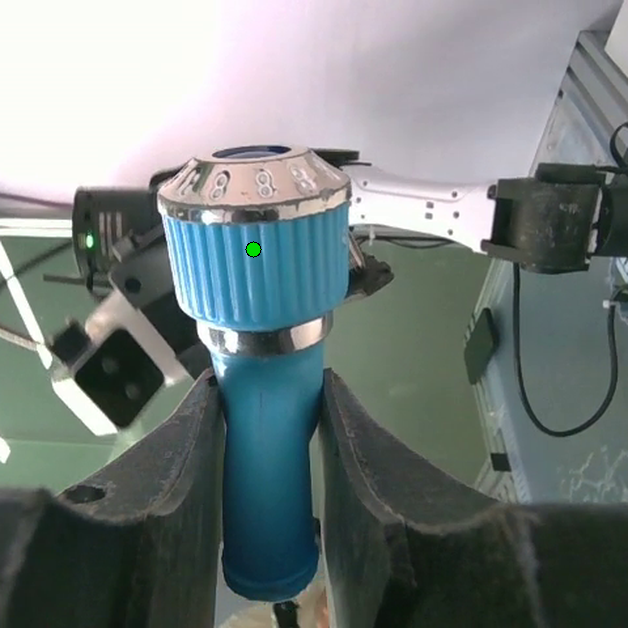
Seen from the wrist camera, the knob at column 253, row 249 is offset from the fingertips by 0.3 centimeters to the left.
